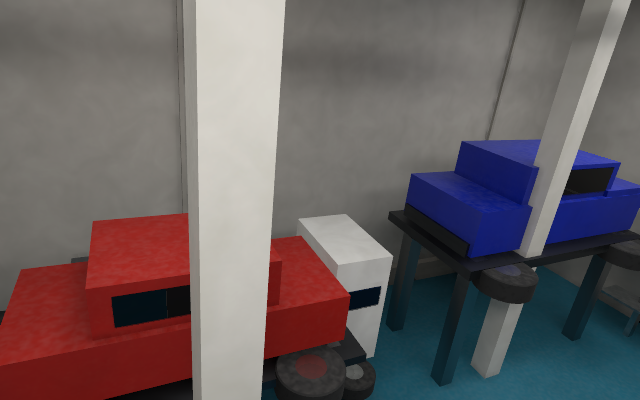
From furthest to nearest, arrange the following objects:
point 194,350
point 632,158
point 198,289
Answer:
point 632,158, point 194,350, point 198,289

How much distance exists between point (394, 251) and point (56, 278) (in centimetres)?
440.3

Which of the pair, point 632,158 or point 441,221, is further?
point 632,158

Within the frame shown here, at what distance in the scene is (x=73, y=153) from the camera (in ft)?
12.285

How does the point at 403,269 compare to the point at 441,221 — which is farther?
the point at 403,269

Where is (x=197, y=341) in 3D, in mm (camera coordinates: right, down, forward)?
(-465, 537, 1538)

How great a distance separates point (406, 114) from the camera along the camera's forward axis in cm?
513.5

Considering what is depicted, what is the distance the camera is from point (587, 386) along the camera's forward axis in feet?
14.938

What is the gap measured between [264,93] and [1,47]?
3.265 metres

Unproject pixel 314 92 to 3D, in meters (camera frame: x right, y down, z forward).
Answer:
(-0.061, -1.193, 4.501)

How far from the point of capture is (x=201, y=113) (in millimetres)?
1143

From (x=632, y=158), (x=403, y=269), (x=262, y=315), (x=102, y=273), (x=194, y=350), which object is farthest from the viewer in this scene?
(x=632, y=158)

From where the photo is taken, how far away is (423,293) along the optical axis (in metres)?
5.919

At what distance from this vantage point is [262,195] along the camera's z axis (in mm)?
1324

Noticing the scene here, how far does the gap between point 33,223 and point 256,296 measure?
342.3cm

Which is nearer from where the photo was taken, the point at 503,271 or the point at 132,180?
the point at 503,271

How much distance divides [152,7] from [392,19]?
2512mm

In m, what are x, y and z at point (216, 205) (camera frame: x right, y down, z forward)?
(-0.324, 0.017, 1.270)

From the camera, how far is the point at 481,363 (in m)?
4.528

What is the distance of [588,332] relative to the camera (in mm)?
5462

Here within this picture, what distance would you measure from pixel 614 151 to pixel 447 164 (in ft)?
8.143

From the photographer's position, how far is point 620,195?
4.407 m

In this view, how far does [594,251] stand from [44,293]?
4984 millimetres
